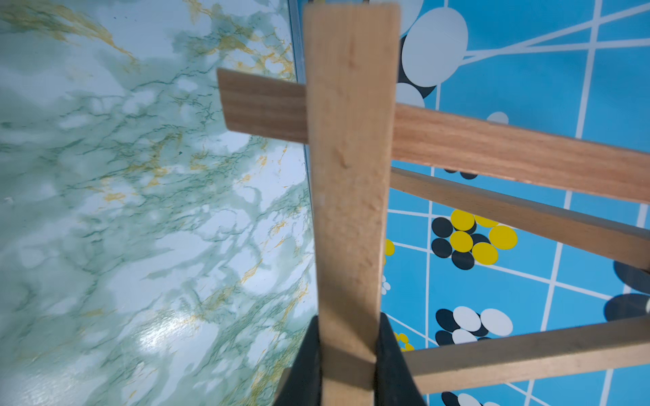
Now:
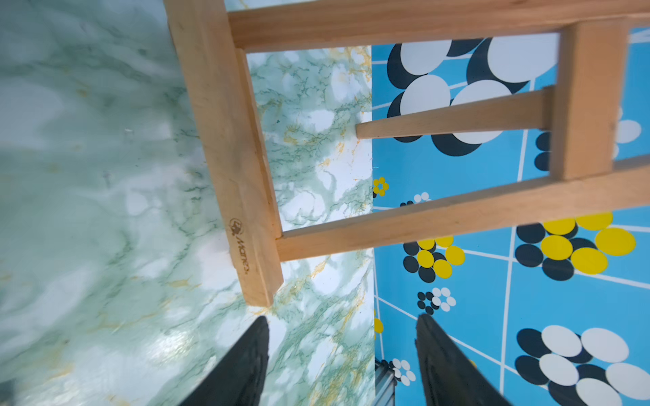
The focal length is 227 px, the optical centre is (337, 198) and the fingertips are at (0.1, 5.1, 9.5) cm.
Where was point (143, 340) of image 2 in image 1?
[64, 362]
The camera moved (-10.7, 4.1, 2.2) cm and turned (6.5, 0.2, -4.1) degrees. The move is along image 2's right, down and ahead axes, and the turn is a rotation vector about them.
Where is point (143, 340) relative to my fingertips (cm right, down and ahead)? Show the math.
Match in image 1: (64, 362)
Lens distortion: small
With the camera's turn undone = (64, 362) rotated by (-6.5, -0.2, 4.1) degrees = (24, 383)
Shift in x = 24 - 143 = -119 px
Pixels from centre = 24 - 337 = -313 px
Depth = (focal length * move right - pixels from centre * move ahead) / shift = (227 * (-10.7) - (-313) * 2.2) / (-119) = (-2428.9 - (-688.6)) / (-119) = -1740.3 / (-119) = 14.6 cm
Right of the camera ≈ -12.5 cm
Down from the camera ≈ 8.5 cm
Offset = (right, down, depth) - fingertips = (-12.5, 8.5, 14.6) - (0.1, 5.1, 9.5) = (-12.6, 3.4, 5.1) cm
Would the fingertips close on that exact spot? no
